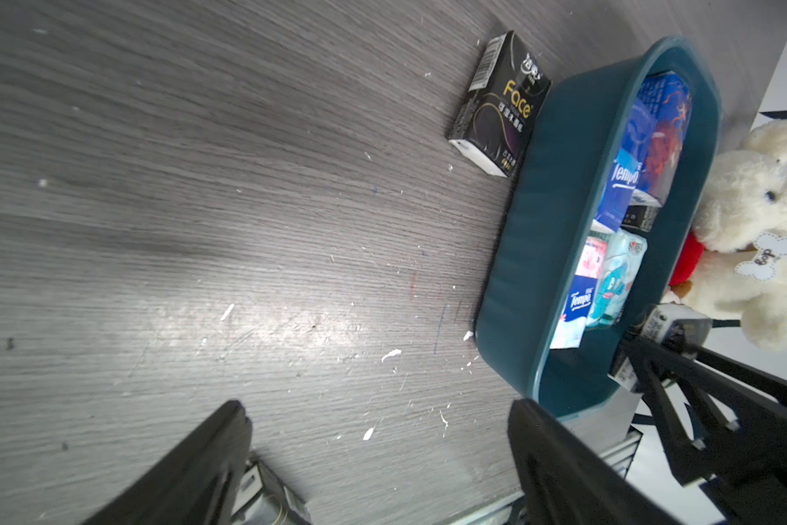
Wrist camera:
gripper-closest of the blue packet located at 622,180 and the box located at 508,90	the box
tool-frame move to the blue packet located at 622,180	right 157 mm, up 42 mm, forward 121 mm
